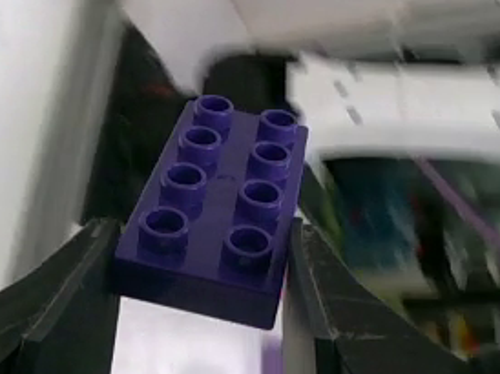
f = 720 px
Could you tell me whether the dark blue lego at (203, 243) would fit into a gap 4.9 cm wide? Reply YES or NO.
YES

